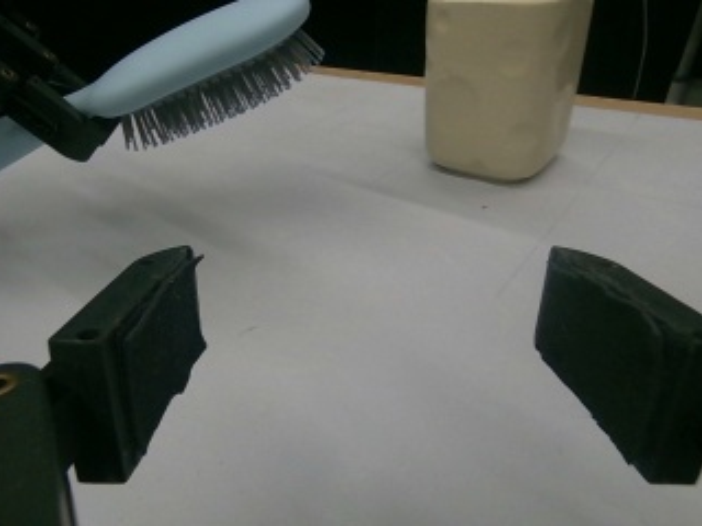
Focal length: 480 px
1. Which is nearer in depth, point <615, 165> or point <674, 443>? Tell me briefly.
Checking point <615, 165> against point <674, 443>, the one with less depth is point <674, 443>.
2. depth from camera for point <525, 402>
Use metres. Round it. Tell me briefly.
The range from the camera to point <525, 402> is 0.18 m.
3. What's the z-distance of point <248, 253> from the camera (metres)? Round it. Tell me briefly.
In camera coordinates, point <248, 253> has a depth of 0.27 m.
